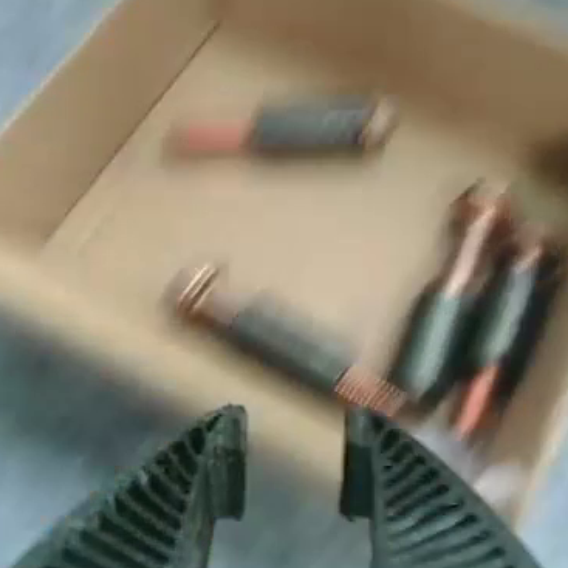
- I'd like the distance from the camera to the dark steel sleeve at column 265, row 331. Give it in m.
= 0.197
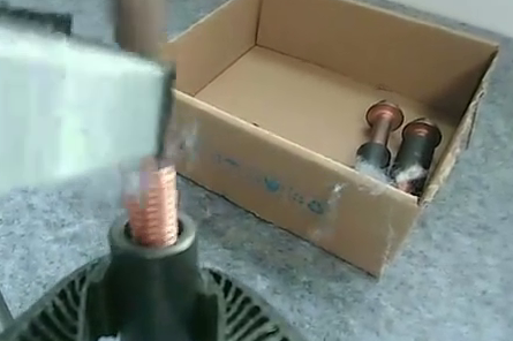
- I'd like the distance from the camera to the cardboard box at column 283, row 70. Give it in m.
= 0.357
